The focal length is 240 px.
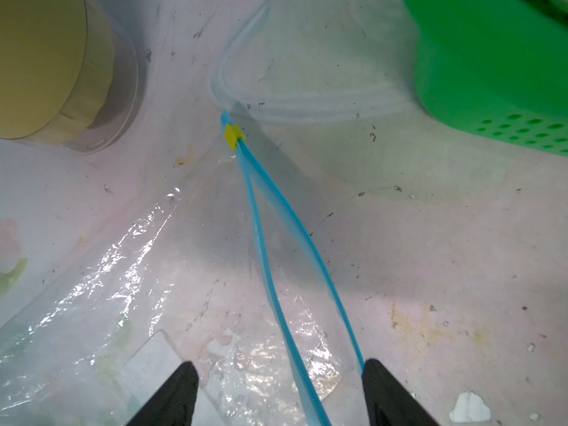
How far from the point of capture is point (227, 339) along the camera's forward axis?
0.162 m

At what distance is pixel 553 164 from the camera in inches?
5.28

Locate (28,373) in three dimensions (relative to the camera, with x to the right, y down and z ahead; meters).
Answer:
(-0.220, 0.129, 0.192)

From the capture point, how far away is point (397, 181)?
0.486ft

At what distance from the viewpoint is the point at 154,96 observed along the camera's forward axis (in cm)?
18.2

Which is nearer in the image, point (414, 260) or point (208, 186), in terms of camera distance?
point (414, 260)

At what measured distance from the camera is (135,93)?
6.96 inches

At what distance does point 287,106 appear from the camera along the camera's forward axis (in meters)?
0.163

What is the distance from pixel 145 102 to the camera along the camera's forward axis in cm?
18.3

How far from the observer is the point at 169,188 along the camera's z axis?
176mm

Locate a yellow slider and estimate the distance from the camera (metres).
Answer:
(232, 134), 0.160 metres

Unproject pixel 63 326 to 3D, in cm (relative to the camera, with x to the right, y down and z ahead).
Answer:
(-18.2, 8.7, 18.8)

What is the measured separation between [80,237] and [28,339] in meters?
0.099

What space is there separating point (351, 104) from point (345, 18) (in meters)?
0.051

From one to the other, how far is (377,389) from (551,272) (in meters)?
0.131

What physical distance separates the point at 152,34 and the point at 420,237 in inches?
9.06

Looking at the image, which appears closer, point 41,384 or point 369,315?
point 369,315
